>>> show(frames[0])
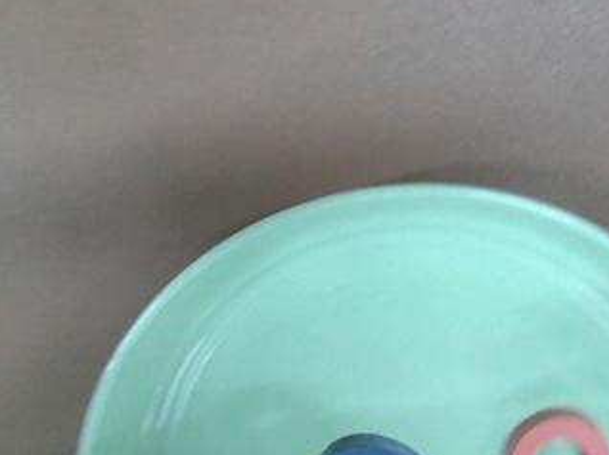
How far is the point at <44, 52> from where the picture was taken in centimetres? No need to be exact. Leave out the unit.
23
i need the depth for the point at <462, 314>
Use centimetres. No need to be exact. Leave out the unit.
22
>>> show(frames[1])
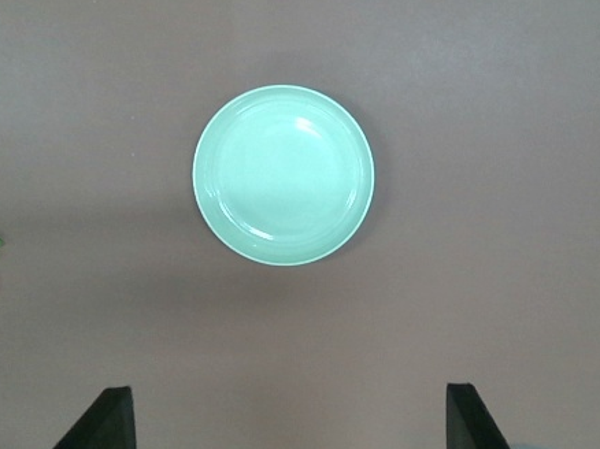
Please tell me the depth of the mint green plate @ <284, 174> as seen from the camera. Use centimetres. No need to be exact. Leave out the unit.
60
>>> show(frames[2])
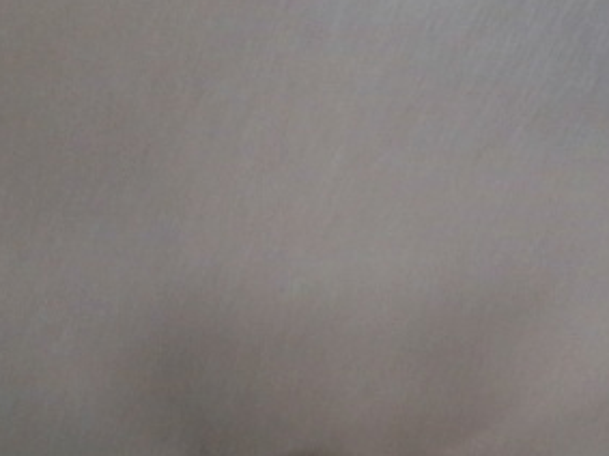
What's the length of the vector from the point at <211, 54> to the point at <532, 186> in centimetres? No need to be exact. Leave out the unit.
6
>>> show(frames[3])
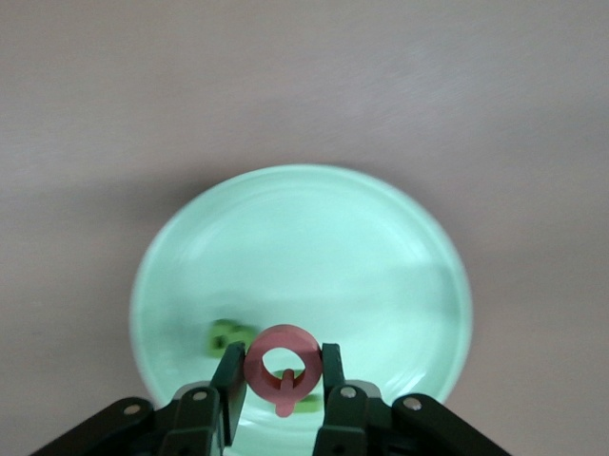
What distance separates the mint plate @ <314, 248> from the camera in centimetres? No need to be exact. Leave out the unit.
23
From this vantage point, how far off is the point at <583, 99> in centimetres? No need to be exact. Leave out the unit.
21
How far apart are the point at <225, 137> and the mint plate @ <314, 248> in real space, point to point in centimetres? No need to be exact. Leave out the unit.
9
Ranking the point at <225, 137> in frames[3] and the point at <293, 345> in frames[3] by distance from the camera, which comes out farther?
point at <225, 137> in frames[3]
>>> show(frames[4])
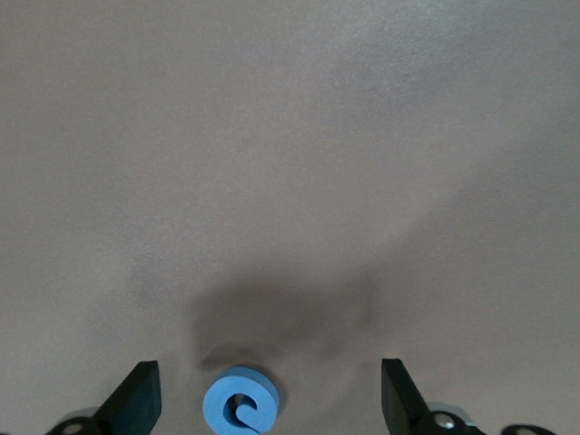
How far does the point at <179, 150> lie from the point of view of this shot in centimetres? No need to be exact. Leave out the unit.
16
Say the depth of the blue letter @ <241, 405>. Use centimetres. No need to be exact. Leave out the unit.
16
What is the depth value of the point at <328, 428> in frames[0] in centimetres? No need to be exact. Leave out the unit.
23
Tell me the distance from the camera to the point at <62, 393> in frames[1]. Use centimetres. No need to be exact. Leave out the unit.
68
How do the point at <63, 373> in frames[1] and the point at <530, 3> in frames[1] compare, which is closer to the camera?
point at <530, 3> in frames[1]
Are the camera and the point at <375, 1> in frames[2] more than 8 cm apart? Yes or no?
yes
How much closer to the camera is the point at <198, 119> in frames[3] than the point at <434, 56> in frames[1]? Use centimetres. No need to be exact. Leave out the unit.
35
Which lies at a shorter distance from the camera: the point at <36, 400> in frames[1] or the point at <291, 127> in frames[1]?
point at <291, 127> in frames[1]
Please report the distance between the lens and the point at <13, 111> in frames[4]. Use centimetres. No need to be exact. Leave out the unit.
16
